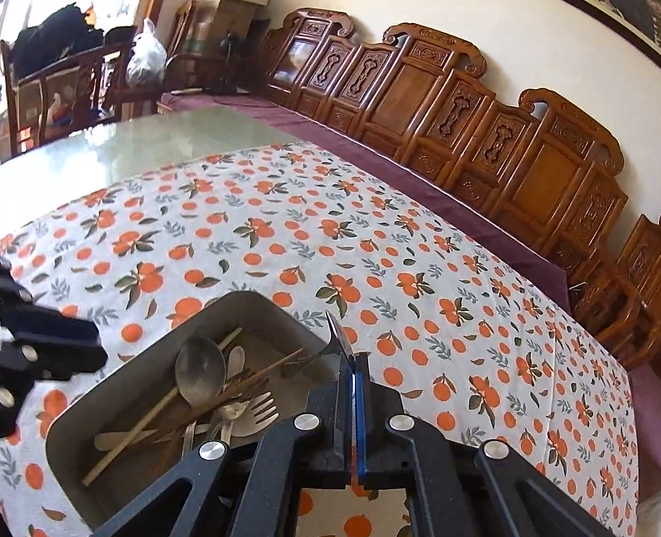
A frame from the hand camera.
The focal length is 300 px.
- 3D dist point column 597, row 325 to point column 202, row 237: 93.9 cm.
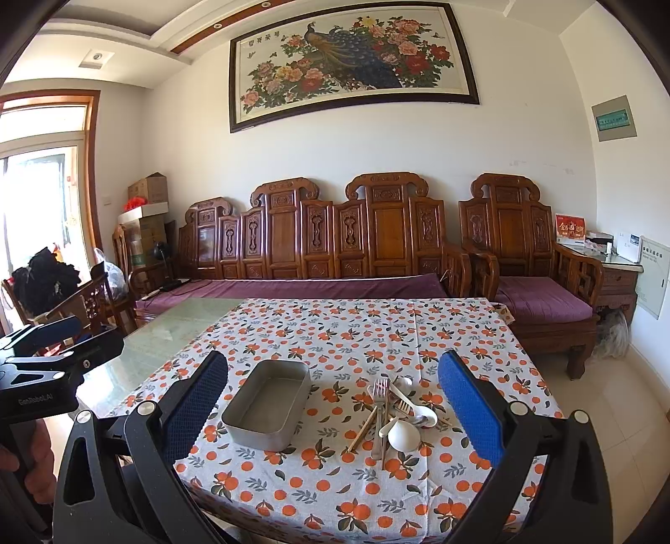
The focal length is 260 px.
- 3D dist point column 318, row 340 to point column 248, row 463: 41.8 cm.
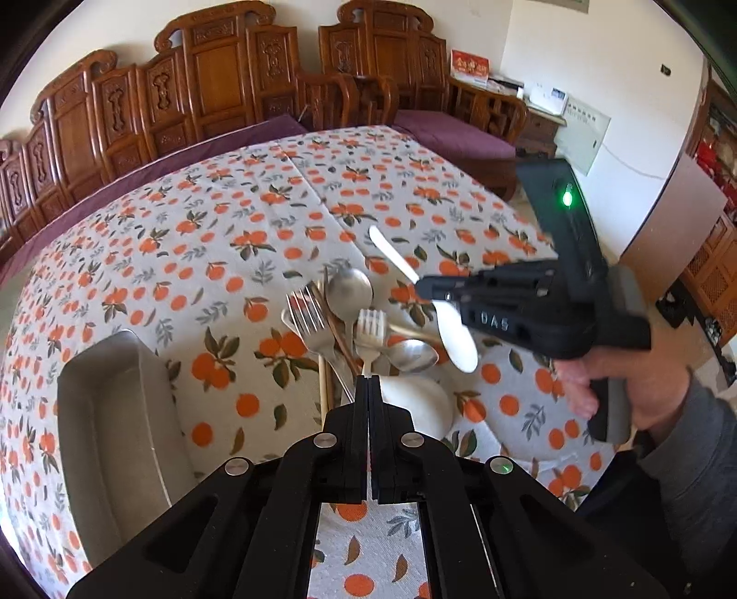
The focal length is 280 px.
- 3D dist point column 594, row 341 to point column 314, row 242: 29.9 cm.
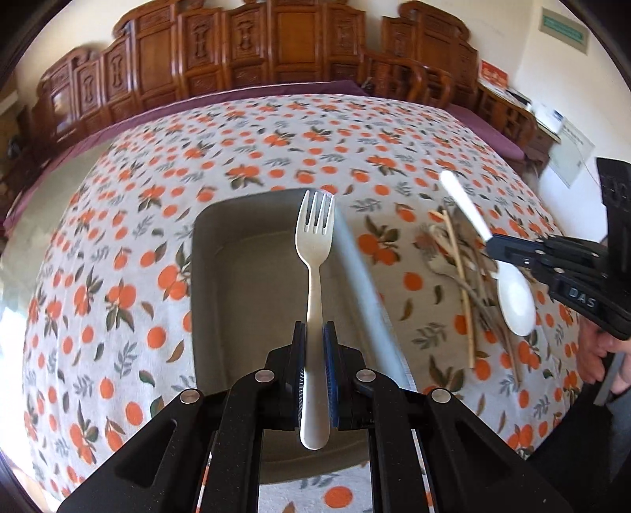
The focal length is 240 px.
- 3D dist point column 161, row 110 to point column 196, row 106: 23.7 cm.
